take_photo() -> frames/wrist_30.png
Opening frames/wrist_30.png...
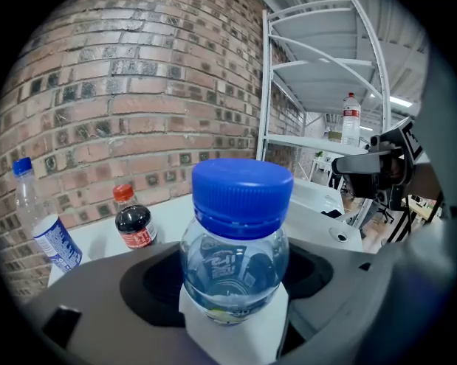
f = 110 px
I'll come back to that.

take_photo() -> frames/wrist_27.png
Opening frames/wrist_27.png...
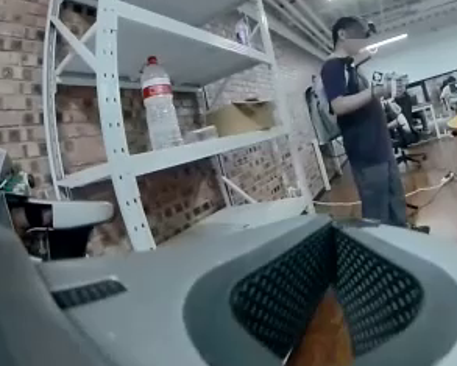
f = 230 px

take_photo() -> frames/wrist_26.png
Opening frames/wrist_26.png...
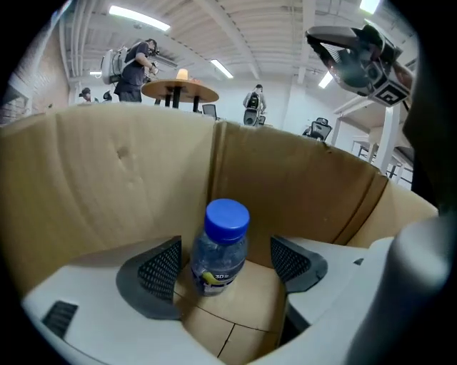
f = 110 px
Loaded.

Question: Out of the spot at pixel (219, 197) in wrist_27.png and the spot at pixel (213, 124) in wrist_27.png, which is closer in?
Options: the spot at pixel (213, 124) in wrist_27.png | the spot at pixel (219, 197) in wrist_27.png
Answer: the spot at pixel (213, 124) in wrist_27.png

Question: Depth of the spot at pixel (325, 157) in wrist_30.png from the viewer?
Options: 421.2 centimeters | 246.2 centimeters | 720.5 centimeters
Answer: 246.2 centimeters

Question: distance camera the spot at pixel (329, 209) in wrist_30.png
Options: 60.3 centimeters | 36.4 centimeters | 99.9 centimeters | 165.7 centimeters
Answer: 60.3 centimeters

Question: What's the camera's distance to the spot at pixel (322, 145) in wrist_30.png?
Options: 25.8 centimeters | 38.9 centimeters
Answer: 38.9 centimeters

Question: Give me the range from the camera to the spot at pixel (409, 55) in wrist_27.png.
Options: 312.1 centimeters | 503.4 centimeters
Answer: 312.1 centimeters

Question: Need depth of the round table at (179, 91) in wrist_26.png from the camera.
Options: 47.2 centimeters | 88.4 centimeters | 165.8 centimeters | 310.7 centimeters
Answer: 88.4 centimeters

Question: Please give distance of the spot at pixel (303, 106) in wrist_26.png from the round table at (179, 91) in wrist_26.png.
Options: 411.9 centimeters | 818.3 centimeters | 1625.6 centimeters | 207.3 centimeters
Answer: 411.9 centimeters

